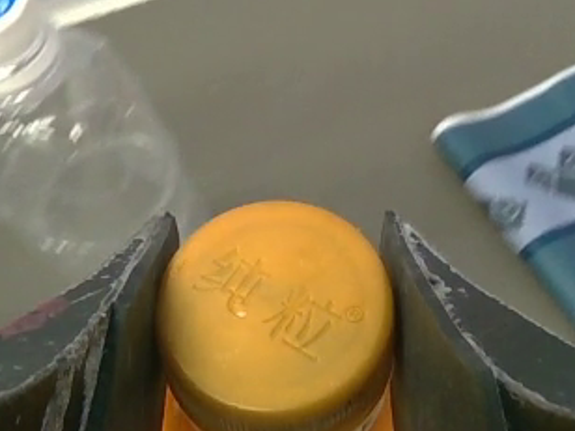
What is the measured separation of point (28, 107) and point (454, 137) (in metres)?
0.234

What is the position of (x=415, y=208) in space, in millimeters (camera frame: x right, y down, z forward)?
(66, -4, 378)

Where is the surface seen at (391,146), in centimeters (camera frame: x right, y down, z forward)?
(5.7, -3.8, 39.7)

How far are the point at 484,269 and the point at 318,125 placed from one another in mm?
121

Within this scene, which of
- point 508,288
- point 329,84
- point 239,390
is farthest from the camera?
point 329,84

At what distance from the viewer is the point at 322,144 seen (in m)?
0.404

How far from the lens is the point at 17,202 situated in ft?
0.801

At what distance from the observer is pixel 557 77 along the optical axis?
399 mm

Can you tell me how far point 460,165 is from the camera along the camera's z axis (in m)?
0.372

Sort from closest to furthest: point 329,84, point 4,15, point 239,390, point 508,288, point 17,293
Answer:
point 239,390 < point 4,15 < point 508,288 < point 17,293 < point 329,84

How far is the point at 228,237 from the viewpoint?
0.126 m

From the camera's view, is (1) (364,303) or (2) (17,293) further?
(2) (17,293)

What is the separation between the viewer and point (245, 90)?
42.9 centimetres

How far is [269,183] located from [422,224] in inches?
3.34

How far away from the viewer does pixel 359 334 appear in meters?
0.115

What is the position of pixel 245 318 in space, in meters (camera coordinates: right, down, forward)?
(-0.007, 0.016, 0.117)

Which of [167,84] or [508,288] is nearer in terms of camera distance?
[508,288]

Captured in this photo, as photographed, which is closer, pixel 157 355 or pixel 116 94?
pixel 157 355

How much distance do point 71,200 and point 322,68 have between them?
0.728 ft

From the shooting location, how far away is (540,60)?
40.9 centimetres

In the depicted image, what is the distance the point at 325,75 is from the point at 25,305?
207 millimetres

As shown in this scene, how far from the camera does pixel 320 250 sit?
0.406 feet

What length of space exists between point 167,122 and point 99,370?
0.352 metres
